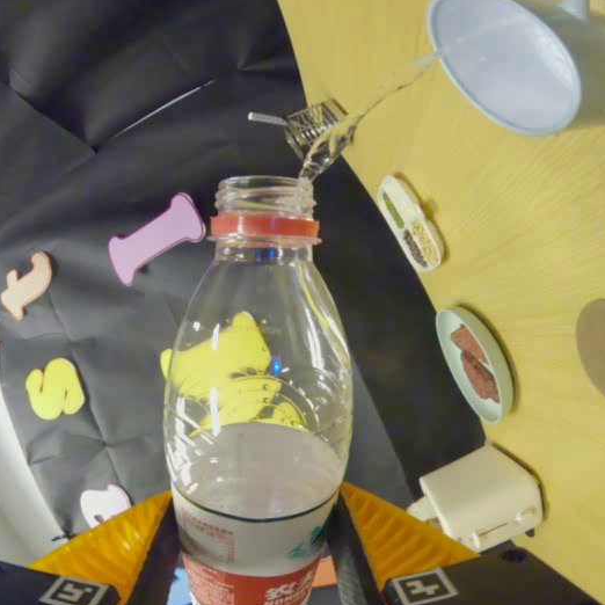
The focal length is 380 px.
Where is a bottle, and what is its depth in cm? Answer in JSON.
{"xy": [261, 355], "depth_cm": 9.5}
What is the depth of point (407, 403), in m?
0.692
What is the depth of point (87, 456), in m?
1.080
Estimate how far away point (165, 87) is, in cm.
83.4
